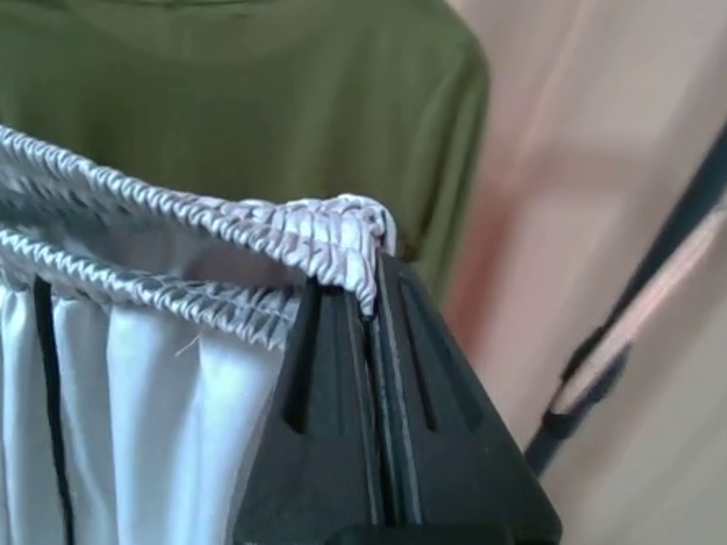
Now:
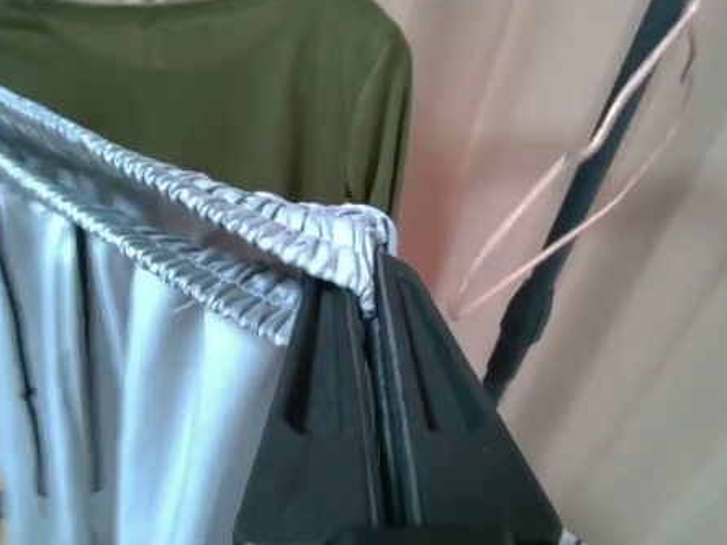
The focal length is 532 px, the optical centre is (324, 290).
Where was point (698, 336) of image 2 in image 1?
out of view
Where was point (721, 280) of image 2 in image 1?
out of view
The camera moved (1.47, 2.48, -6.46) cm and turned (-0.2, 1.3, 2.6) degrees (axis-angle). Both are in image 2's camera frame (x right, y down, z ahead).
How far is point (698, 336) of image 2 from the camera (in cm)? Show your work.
In image 1: out of view, so can't triangulate
Depth ~ 60.7 cm
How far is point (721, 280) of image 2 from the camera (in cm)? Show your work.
In image 1: out of view, so can't triangulate
Depth ~ 56.5 cm
